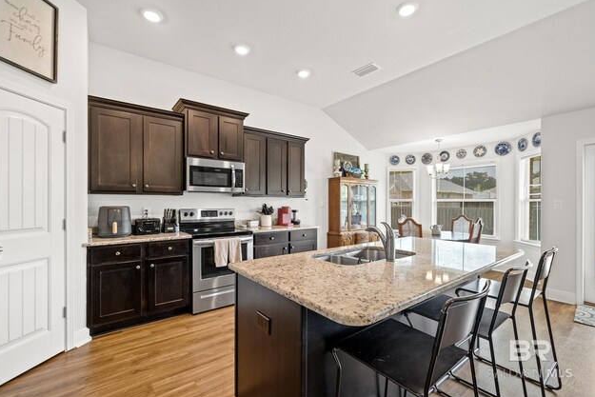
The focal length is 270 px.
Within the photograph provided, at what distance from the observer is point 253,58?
3.39 m

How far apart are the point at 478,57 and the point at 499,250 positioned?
2.30 metres

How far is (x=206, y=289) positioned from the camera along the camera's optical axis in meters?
3.14

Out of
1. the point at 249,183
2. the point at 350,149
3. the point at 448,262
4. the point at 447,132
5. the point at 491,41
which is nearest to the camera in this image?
the point at 448,262

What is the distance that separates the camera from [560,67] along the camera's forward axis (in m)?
2.91

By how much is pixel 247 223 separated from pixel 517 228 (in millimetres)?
4803

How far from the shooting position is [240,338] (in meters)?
1.61

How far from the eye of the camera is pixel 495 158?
5.26 meters

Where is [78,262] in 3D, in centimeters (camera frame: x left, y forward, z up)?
(192, 240, -56)

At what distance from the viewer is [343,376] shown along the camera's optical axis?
1.30 m

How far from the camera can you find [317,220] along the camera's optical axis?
16.4 feet

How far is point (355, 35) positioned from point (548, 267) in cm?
266

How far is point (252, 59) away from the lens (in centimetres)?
341

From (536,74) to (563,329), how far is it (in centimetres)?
275

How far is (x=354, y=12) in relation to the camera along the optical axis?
2.53 metres

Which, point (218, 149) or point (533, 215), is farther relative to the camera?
point (533, 215)

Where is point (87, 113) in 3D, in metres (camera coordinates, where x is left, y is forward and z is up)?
(1.92, 2.51, 0.77)

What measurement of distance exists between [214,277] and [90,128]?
202 centimetres

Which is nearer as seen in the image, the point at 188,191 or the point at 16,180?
the point at 16,180

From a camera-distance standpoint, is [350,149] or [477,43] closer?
[477,43]

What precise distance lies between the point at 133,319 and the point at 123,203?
1.29 meters

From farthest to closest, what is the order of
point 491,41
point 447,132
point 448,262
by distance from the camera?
1. point 447,132
2. point 491,41
3. point 448,262

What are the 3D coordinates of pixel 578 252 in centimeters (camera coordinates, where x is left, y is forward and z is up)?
(-353, 339, -68)
